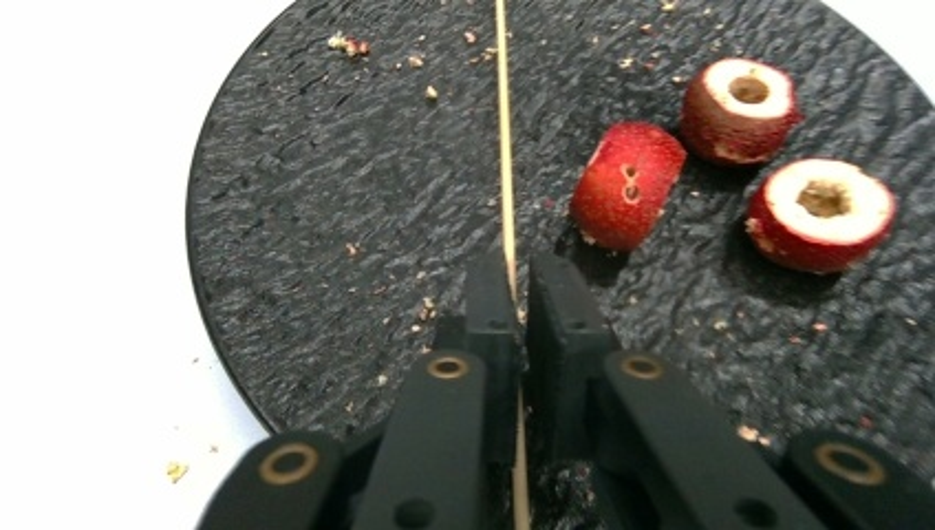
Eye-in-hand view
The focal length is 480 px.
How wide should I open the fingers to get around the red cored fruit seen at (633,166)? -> 20 millimeters
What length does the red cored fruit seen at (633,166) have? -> 32 millimeters
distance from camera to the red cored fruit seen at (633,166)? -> 112 millimeters
